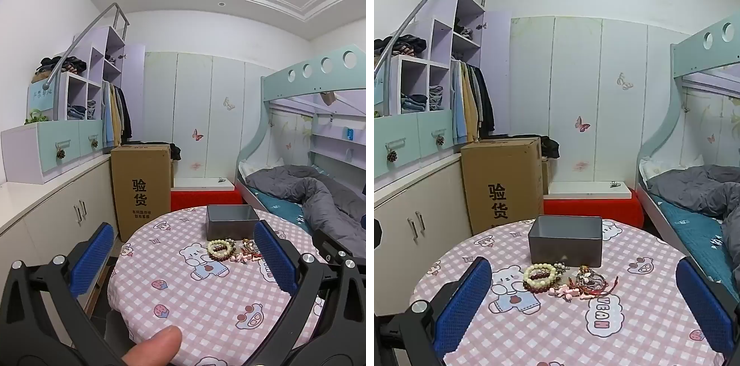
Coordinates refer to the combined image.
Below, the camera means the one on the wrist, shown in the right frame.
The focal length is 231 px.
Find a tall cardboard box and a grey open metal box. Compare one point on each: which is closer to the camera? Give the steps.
Tall cardboard box: pixel (501, 186), depth: about 127.0 cm
Grey open metal box: pixel (565, 240), depth: about 42.9 cm
Depths: 42.9 < 127.0
Answer: grey open metal box
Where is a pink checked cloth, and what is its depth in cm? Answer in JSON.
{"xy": [576, 343], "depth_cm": 27.6}
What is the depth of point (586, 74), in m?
1.710
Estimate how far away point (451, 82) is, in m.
1.170
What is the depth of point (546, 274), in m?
0.415
